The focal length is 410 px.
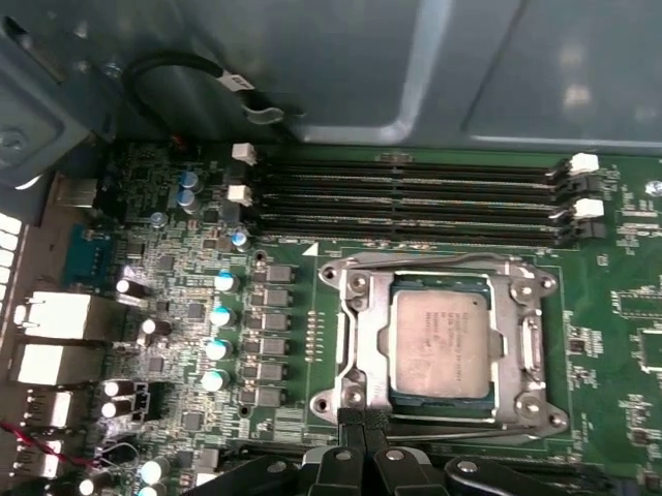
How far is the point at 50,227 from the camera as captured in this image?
0.166 metres

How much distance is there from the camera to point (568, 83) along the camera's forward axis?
148 mm

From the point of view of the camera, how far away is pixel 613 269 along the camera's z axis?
0.177 m

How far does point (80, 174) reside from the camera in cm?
17.6

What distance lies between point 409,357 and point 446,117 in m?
0.101

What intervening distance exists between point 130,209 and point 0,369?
83 millimetres

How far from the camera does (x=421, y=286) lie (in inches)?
6.92

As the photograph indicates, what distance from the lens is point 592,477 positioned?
14.9 centimetres

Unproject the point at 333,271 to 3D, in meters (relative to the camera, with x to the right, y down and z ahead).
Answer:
(0.001, 0.008, 0.183)

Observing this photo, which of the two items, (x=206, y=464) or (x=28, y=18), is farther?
(x=206, y=464)

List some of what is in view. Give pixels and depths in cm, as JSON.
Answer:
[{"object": "cpu cover", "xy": [512, 341], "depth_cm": 16.5}, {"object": "green motherboard", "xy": [155, 257], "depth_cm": 18.8}, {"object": "thin locking lever", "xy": [470, 258], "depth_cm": 17.9}]

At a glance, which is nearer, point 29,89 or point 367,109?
point 29,89

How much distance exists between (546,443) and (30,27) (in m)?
0.229

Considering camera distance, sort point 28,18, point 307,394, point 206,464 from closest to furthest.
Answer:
point 28,18, point 206,464, point 307,394

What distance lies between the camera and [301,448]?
163 millimetres

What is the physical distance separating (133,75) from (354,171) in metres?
0.097

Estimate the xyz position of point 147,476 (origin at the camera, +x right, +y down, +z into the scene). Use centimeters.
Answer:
(-7.2, 8.7, 15.8)

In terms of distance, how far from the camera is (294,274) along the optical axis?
0.599 ft
